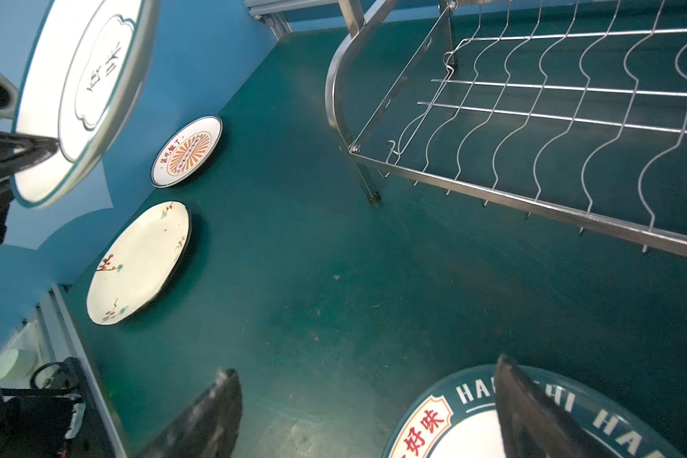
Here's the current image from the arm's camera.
Input: does the gripper need to shift left to line up with the green-lettered plate @ <475, 445>
True or false?
Output: False
Input: Tell me the along-axis distance from the gripper's tips to the green-lettered plate @ <475, 445>. Report lengths in cm. Round it. Answer in a sentence.
Output: Projected onto the approach axis, the distance from the fingertips to the green-lettered plate @ <475, 445> comes to 5 cm.
Input: From the camera's perspective on the wrist, up or down to point at the green-lettered plate @ <475, 445>? Answer in a sentence.
Output: For the jaws to point directly at the green-lettered plate @ <475, 445>, the camera frame direction is down.
